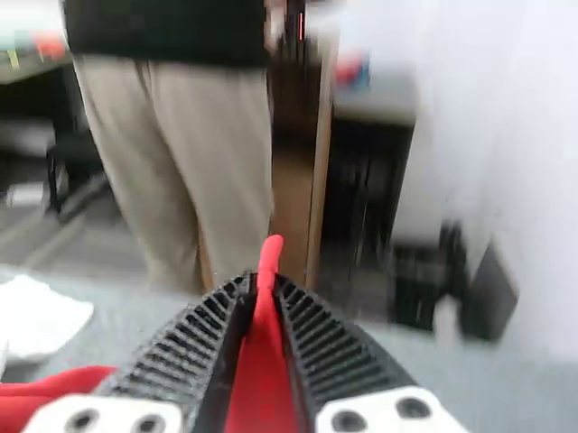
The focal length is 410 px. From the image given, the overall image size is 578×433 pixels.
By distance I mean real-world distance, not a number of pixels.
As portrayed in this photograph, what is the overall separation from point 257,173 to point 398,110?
1.816ft

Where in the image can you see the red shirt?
(265,361)

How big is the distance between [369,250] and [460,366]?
97.9cm

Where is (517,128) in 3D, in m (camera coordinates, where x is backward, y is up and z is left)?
(-0.870, 0.177, -0.495)

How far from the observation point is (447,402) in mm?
440

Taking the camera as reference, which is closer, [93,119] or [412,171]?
[93,119]

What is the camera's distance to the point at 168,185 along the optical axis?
0.790m

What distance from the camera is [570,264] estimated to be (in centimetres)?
69.3

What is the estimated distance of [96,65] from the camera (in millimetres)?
644

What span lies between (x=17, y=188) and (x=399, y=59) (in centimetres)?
181.6

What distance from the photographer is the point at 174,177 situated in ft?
2.579

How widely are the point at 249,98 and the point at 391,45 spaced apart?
2.476 ft

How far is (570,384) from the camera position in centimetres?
43.5

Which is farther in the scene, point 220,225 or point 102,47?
point 220,225

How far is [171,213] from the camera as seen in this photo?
2.722 ft

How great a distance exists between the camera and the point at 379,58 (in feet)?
4.076

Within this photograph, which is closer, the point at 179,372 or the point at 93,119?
the point at 179,372

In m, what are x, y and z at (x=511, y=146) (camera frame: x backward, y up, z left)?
(-0.897, 0.143, -0.497)
